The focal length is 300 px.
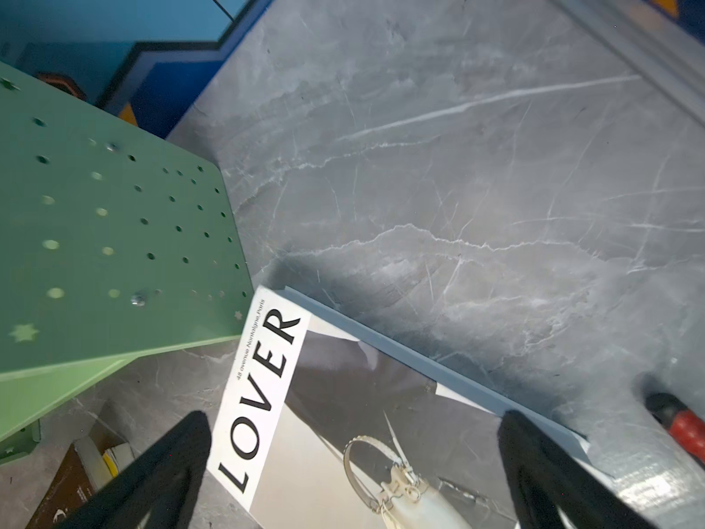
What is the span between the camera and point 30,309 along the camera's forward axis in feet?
0.52

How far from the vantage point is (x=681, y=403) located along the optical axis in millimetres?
169

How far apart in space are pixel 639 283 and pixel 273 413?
0.916ft

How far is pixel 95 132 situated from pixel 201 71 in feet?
0.64

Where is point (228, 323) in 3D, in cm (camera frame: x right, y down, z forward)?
(-11.5, 5.1, 27.6)

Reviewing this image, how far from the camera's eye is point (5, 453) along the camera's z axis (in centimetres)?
45.3

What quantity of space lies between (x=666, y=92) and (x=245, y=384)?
1.221ft

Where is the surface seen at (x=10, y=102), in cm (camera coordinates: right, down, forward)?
(-22.4, -10.0, 19.1)

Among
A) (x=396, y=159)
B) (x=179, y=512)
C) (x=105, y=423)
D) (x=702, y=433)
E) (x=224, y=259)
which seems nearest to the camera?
(x=179, y=512)

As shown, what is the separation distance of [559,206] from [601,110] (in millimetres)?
67

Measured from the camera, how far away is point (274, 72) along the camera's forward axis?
336 mm

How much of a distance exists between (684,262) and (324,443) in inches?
10.44

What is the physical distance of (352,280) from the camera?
0.905ft

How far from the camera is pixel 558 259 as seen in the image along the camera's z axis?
0.689 ft

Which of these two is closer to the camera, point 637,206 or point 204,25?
point 637,206

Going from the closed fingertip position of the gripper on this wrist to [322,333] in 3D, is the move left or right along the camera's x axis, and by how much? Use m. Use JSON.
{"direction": "left", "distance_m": 0.023}

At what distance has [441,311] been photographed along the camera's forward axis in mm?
241

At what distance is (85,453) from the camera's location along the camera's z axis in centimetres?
37.1

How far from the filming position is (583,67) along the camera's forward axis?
212 mm

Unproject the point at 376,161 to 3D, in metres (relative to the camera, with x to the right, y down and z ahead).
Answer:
(0.022, -0.090, 0.274)

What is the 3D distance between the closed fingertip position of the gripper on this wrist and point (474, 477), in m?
0.14

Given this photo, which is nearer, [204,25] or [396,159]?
[396,159]

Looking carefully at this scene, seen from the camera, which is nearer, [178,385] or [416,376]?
[416,376]

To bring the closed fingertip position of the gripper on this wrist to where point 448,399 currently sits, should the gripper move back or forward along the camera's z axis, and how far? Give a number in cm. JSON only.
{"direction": "forward", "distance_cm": 9.9}

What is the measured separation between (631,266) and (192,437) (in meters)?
0.26

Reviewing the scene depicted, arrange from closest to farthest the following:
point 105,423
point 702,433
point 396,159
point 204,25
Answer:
point 702,433
point 396,159
point 204,25
point 105,423

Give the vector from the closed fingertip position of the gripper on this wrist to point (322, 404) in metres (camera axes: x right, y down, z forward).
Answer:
(-0.023, 0.054, 0.138)
